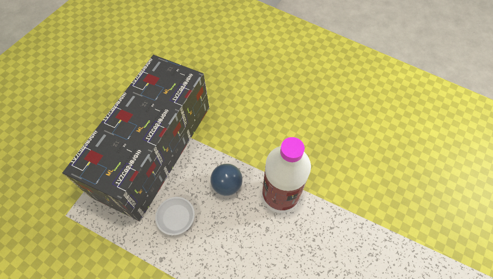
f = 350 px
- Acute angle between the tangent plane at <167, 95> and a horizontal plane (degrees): 0
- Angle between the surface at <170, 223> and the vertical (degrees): 90
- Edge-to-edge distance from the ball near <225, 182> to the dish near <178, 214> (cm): 4.3
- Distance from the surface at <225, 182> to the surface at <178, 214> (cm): 10.1
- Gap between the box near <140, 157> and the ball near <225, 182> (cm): 7.6
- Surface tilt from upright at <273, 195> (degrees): 0
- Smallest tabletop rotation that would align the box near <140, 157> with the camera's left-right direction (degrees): 65
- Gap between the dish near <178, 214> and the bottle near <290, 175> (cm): 11.6
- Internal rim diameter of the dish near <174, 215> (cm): 5.8
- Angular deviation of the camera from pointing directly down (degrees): 29
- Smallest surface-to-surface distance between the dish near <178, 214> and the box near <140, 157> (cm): 2.0
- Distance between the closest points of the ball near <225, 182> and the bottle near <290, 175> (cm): 3.5
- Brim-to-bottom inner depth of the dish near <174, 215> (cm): 1.1
